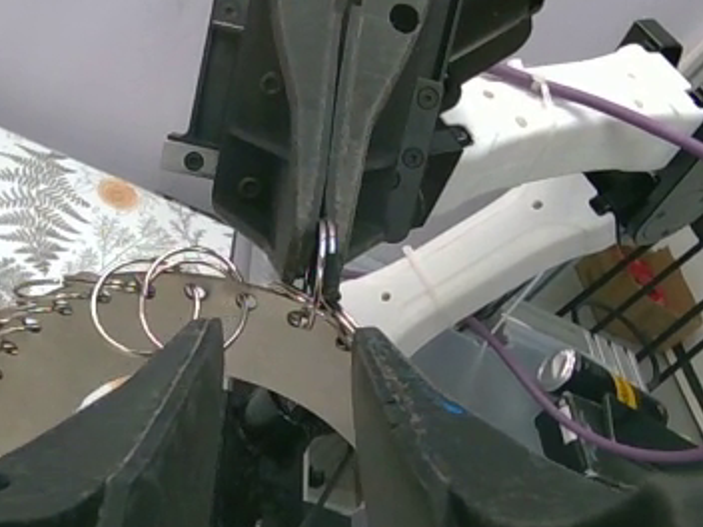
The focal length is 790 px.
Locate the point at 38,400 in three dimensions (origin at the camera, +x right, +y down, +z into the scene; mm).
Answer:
(-64, 28, 156)

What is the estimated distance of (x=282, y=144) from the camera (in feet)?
0.695

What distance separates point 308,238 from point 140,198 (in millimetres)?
632

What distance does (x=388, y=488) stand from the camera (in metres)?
0.095

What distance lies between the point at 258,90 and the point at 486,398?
0.678 metres

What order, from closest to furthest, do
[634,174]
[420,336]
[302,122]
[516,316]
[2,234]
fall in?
[302,122]
[634,174]
[420,336]
[2,234]
[516,316]

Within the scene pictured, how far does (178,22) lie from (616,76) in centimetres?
41.0

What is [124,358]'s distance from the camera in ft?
0.518

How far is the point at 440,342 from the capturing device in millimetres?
865

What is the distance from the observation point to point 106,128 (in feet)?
2.502

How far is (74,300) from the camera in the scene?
153 millimetres

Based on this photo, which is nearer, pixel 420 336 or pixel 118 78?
pixel 420 336

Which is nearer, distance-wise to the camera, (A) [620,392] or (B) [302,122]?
(B) [302,122]

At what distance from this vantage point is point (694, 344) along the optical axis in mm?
2523

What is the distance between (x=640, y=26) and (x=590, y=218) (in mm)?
122

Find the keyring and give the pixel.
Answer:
(56,368)

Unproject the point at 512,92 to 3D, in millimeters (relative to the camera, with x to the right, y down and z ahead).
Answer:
(83, -88, 411)

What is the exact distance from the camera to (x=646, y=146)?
0.464 meters
